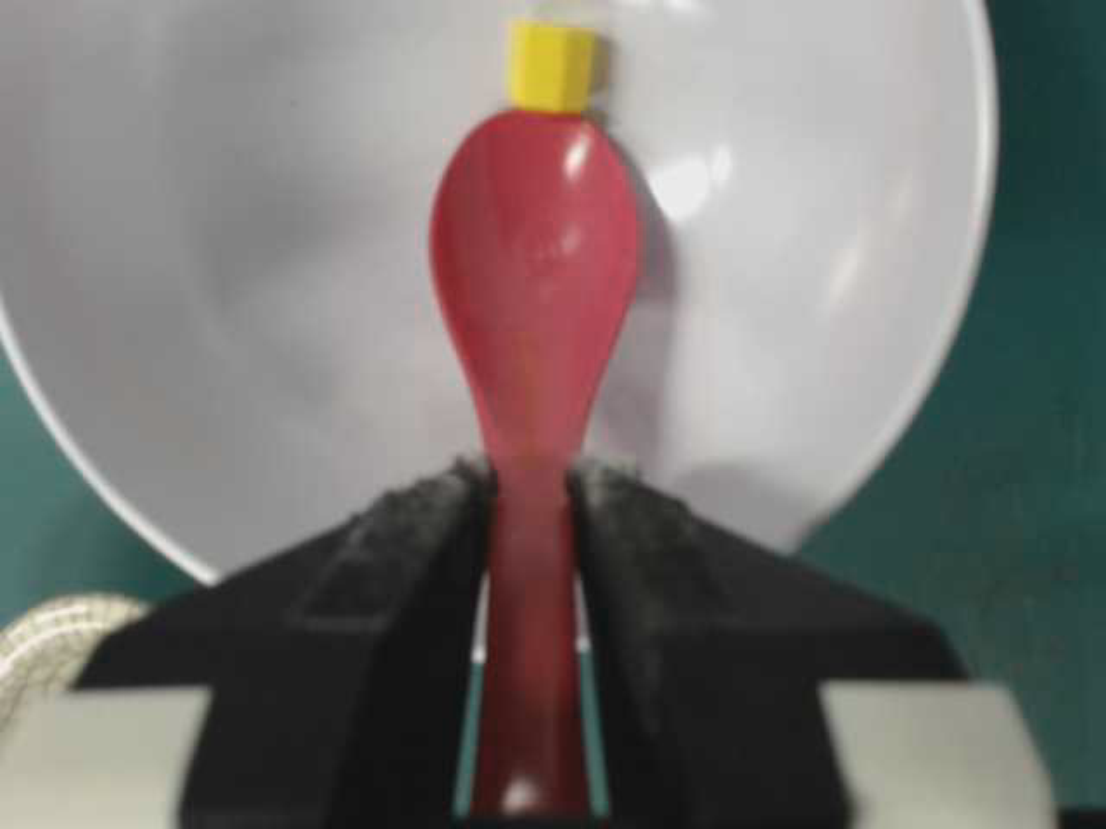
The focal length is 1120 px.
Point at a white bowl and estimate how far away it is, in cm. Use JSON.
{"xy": [208, 258], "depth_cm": 19.0}
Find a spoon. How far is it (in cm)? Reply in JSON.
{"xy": [531, 346], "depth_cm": 17.8}
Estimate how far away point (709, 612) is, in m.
0.09
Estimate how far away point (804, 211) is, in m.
0.18
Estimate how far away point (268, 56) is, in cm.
19.3
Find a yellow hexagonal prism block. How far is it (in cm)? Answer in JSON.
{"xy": [553, 64], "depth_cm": 18.9}
